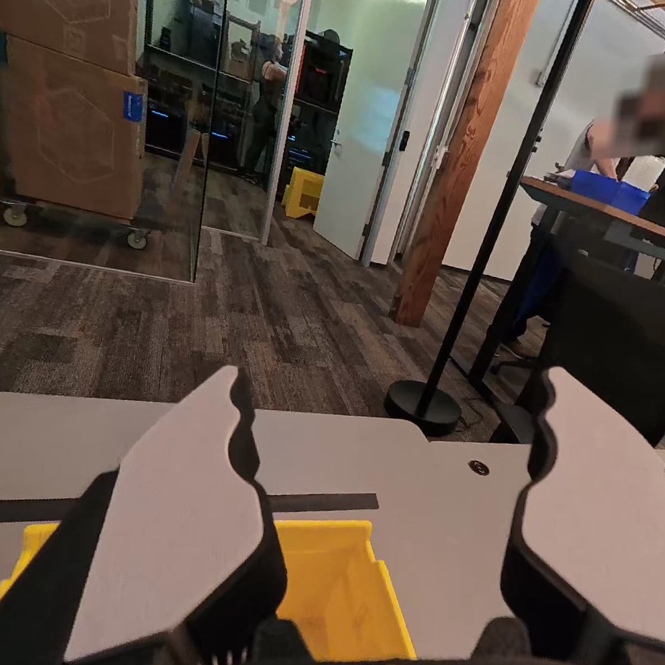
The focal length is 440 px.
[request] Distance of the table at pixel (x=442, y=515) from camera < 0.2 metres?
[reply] No
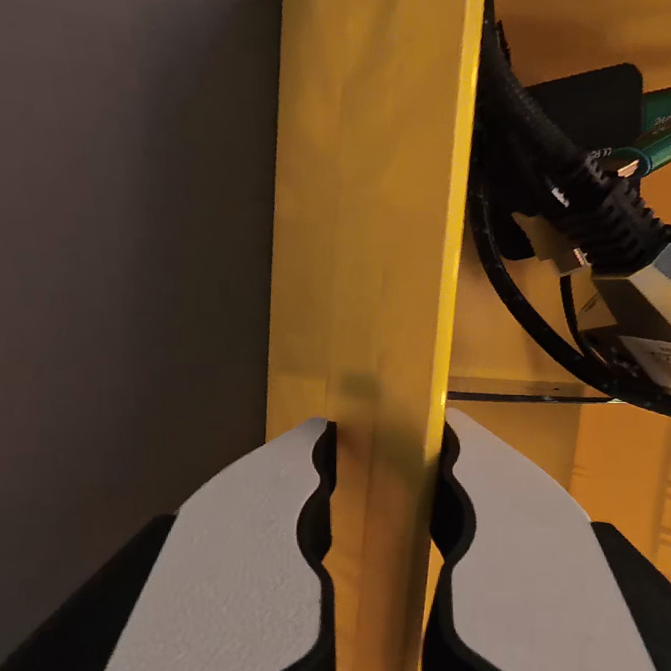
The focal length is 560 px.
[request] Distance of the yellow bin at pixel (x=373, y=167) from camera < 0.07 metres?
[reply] No
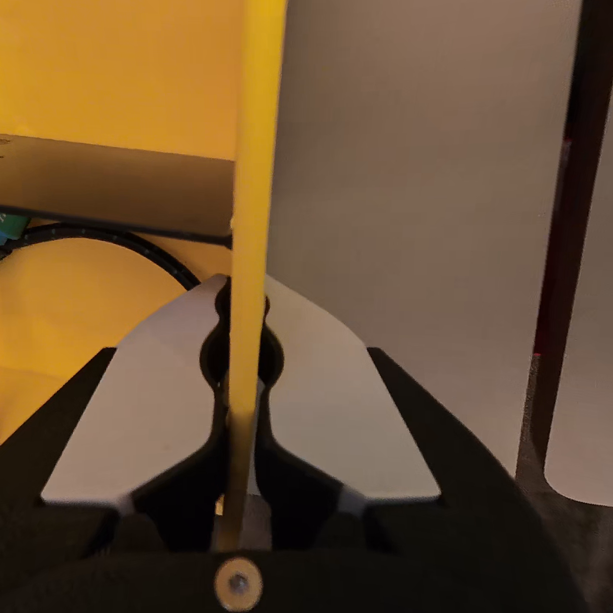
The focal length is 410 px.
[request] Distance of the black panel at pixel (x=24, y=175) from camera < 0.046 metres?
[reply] No
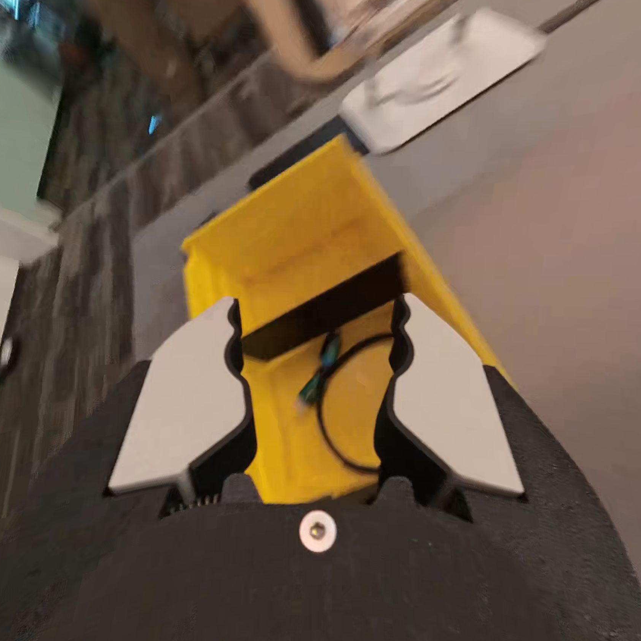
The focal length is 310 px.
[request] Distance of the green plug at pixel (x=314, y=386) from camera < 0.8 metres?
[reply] Yes
